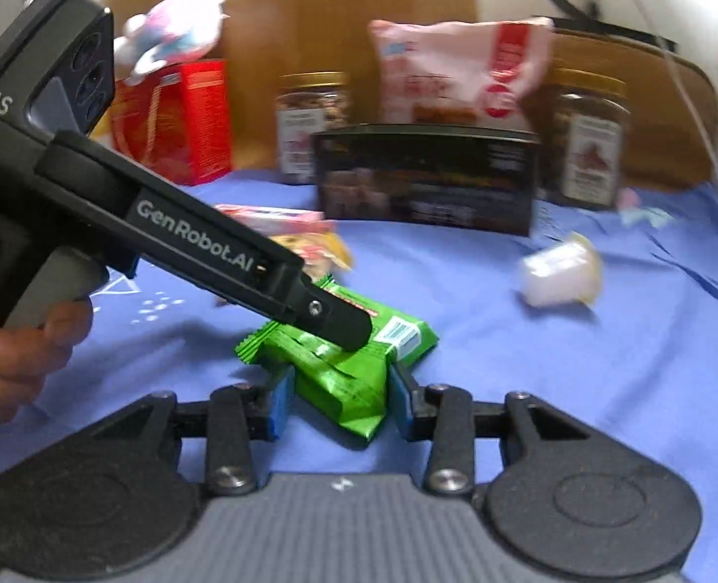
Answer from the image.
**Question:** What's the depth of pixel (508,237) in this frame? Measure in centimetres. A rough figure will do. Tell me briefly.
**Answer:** From where the picture was taken, pixel (508,237) is about 27 centimetres away.

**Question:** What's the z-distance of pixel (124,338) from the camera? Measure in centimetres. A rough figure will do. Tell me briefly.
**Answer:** From the viewpoint of this photo, pixel (124,338) is 19 centimetres away.

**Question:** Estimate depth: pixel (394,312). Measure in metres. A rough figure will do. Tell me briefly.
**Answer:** Seen from the camera, pixel (394,312) lies at a depth of 0.17 metres.

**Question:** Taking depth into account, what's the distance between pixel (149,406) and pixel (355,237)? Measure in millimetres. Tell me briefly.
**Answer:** The vector from pixel (149,406) to pixel (355,237) has a length of 231 millimetres.

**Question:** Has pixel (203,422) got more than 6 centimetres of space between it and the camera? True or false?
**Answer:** true

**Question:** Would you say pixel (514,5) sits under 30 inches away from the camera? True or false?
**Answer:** true

